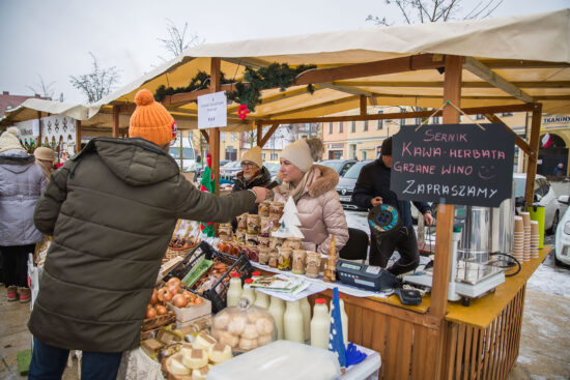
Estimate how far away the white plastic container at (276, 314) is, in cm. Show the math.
Edges: (280, 298), (277, 339)
Real size ≈ 23.0 cm
Size in pixels = √((280 − 277)² + (339 − 298)²) = 41 px
Focal length ≈ 340 px
Distance = focal length × real size / size in pixels = 340 × 23.0 / 41 = 190.7 cm
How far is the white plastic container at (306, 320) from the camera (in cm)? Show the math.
Edges: (303, 298), (309, 340)
Real size ≈ 24.6 cm
Size in pixels = √((309 − 303)² + (340 − 298)²) = 42 px
Distance = focal length × real size / size in pixels = 340 × 24.6 / 42 = 199.1 cm
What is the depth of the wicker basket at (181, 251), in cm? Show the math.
Edges: (163, 261), (199, 240)
Real size ≈ 36.8 cm
Size in pixels = √((199 − 163)² + (261 − 240)²) = 42 px
Distance = focal length × real size / size in pixels = 340 × 36.8 / 42 = 297.9 cm
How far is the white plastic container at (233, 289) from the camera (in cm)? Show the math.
Edges: (237, 272), (232, 306)
Real size ≈ 21.3 cm
Size in pixels = √((237 − 232)² + (306 − 272)²) = 34 px
Distance = focal length × real size / size in pixels = 340 × 21.3 / 34 = 213.0 cm
